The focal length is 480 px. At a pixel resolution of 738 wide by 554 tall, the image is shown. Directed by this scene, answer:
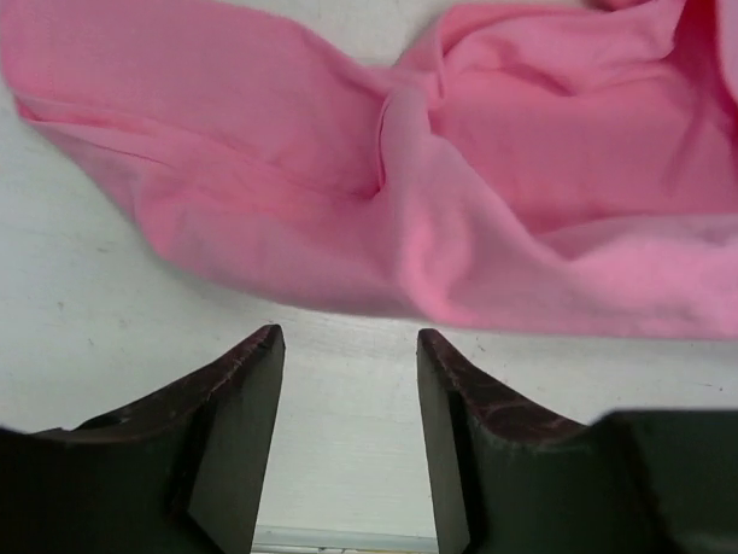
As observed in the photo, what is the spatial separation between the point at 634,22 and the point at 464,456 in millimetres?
314

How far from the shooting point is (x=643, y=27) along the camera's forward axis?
289mm

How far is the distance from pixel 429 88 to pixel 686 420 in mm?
263

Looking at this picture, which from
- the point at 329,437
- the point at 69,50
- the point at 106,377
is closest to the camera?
the point at 69,50

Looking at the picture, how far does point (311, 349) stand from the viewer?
30.3 cm

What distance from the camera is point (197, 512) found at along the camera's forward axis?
7.7 cm

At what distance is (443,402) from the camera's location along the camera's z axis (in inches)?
3.81

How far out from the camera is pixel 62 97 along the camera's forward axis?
247 millimetres

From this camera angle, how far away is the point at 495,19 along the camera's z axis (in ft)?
0.905

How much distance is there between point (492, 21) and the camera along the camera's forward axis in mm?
276

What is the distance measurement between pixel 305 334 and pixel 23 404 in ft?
0.567

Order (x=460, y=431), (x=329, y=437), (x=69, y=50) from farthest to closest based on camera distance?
1. (x=329, y=437)
2. (x=69, y=50)
3. (x=460, y=431)

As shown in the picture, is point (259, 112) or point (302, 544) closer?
point (259, 112)

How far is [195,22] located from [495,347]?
0.876 feet

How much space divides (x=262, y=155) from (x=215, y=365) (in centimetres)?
18.7

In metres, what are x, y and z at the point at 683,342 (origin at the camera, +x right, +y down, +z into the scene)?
(0.237, 0.049, 0.355)

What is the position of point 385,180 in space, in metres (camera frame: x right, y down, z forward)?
(0.009, -0.055, 0.269)

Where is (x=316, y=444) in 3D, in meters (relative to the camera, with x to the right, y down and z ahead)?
(-0.036, 0.114, 0.319)

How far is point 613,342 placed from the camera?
13.53 inches

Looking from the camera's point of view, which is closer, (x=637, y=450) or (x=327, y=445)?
(x=637, y=450)

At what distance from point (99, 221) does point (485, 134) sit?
23.1cm

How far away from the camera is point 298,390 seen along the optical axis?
30.8cm

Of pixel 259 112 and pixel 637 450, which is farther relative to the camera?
pixel 259 112
